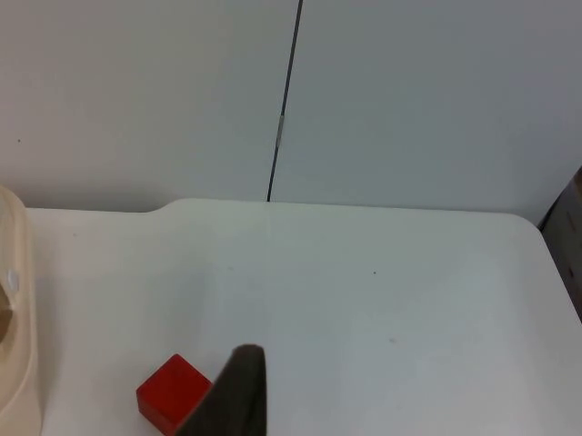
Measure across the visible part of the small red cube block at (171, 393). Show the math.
True size: about 6.3 cm
Endpoints: (148, 420), (194, 369)
Apparent size = sqrt((194 - 148)^2 + (420 - 369)^2) = 69 px
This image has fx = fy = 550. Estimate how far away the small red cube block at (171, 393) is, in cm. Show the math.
Distance = focal length * true size / apparent size = 550 * 6.3 / 69 = 50.2 cm
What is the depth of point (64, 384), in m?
0.536
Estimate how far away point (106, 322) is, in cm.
58.5
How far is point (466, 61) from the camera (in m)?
0.588
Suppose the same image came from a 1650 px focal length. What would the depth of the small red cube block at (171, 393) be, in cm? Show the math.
Distance = focal length * true size / apparent size = 1650 * 6.3 / 69 = 150.7 cm
